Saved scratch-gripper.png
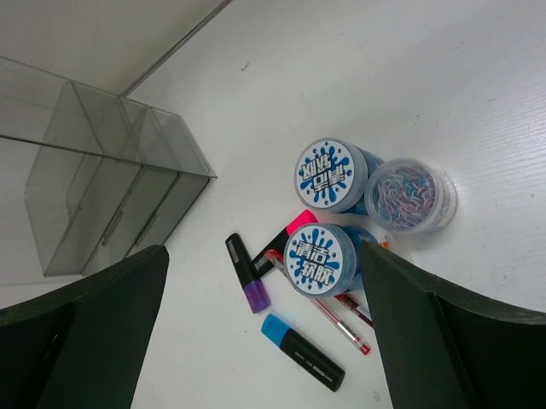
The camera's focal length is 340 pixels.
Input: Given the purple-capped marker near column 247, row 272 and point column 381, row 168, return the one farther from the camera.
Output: Comparing point column 381, row 168 and the purple-capped marker near column 247, row 272, the more distant object is the purple-capped marker near column 247, row 272.
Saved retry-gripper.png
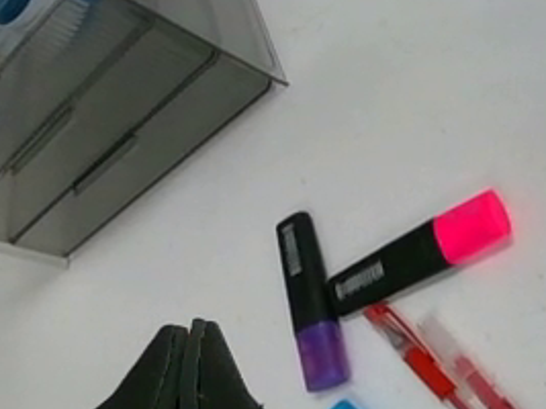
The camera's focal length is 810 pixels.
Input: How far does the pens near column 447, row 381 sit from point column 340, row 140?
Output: The segment joining point column 340, row 140 and the pens near column 447, row 381 has a length of 162 mm.
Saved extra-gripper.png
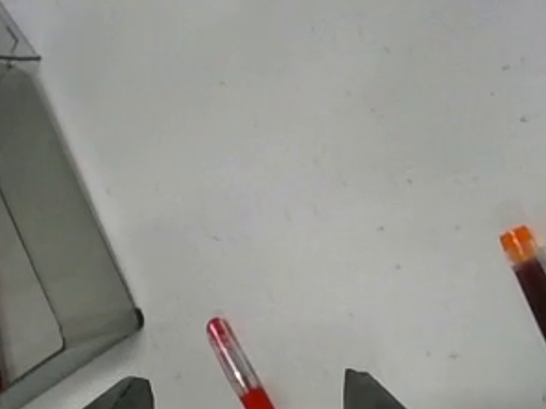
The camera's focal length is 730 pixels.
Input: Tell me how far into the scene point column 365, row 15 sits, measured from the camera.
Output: Point column 365, row 15 is at a depth of 269 mm.
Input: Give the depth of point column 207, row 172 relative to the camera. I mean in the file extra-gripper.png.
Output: Along the camera's viewing axis, point column 207, row 172 is 327 mm out.
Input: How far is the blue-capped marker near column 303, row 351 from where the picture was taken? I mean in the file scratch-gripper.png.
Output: The estimated depth of the blue-capped marker near column 303, row 351 from the camera is 351 mm.
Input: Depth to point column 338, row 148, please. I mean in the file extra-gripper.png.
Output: Seen from the camera, point column 338, row 148 lies at a depth of 280 mm.
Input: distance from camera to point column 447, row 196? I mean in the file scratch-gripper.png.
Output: The z-distance from the camera to point column 447, row 196 is 259 mm.
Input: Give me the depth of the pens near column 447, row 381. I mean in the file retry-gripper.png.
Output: The pens near column 447, row 381 is at a depth of 389 mm.
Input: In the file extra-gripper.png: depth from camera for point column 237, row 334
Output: The z-distance from the camera to point column 237, row 334 is 322 mm.
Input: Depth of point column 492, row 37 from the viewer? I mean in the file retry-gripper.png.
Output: The distance between the lens and point column 492, row 37 is 433 mm.
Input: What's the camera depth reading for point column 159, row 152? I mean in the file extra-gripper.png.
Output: Relative to the camera, point column 159, row 152 sits at a depth of 346 mm.
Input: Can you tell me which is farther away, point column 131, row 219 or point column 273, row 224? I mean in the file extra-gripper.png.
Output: Of point column 131, row 219 and point column 273, row 224, the more distant from the viewpoint is point column 131, row 219.
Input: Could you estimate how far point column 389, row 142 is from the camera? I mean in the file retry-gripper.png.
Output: Point column 389, row 142 lies at roughly 460 mm from the camera.
